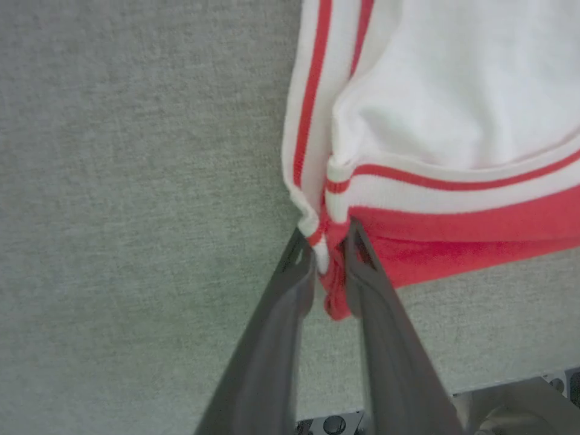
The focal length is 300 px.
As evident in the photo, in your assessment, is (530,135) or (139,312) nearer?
(530,135)

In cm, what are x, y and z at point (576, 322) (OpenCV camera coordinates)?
(12.2, 4.5, 11.2)

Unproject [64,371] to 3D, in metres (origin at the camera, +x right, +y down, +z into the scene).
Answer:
(-0.091, 0.062, 0.124)

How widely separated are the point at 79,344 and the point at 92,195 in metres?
0.061

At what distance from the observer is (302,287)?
0.250ft

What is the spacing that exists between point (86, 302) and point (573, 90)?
18.7cm

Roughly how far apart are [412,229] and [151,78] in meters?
0.098

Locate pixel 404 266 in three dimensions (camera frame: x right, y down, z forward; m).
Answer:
(0.041, 0.018, 0.103)

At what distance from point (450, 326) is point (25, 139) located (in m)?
0.168

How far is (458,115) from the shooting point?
0.088 m

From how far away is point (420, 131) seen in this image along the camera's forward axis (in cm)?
8.9

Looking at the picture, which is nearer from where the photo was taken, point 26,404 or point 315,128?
point 315,128

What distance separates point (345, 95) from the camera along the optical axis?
0.088 metres

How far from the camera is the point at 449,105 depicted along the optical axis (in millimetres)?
88

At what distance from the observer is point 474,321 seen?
11.3cm

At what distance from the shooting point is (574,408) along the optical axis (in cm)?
26.2

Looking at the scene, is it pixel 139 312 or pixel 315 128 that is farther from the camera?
pixel 139 312

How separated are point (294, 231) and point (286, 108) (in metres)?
0.040

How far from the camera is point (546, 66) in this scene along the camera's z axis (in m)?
0.083

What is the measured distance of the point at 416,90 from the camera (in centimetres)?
8.7

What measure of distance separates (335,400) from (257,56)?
137 mm
